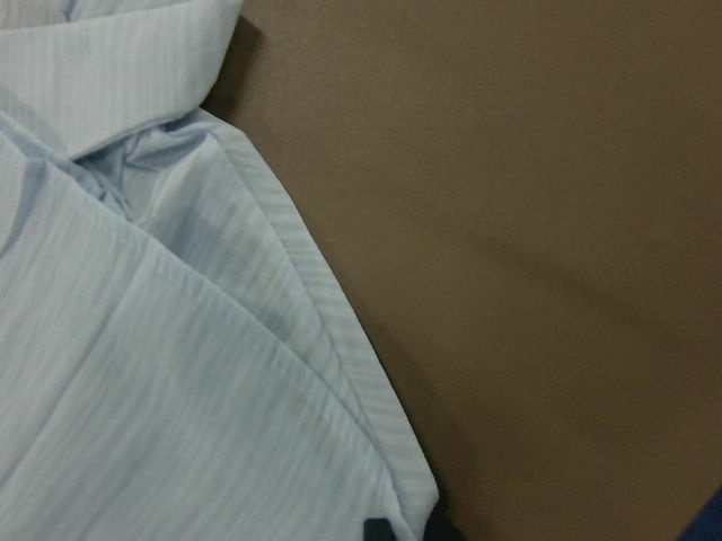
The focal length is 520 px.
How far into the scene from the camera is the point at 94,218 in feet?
0.563

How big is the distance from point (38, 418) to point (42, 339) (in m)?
0.026

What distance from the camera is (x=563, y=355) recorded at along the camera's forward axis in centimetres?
14.7

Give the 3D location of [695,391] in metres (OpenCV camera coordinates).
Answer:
(0.090, 0.033, 0.141)

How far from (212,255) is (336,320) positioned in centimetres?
4.6

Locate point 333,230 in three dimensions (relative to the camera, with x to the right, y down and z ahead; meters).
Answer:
(-0.009, -0.012, 0.163)

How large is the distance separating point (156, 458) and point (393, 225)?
10.3 centimetres

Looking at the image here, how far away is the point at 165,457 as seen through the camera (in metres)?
0.162

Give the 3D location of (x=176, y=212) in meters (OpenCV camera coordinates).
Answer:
(-0.060, -0.018, 0.168)

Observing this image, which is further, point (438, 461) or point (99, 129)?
point (99, 129)

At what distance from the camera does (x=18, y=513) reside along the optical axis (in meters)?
0.165

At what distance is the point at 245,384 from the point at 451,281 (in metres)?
0.070

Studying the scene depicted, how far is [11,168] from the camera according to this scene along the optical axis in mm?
181

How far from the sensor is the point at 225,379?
16.1 centimetres

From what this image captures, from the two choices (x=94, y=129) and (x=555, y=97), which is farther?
(x=94, y=129)

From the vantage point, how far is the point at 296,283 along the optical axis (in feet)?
0.536

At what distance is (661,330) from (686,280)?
0.051 ft

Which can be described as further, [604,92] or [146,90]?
[146,90]

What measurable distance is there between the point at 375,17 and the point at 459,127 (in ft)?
0.153

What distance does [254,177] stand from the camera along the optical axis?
0.168m

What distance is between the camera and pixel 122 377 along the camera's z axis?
0.544 ft
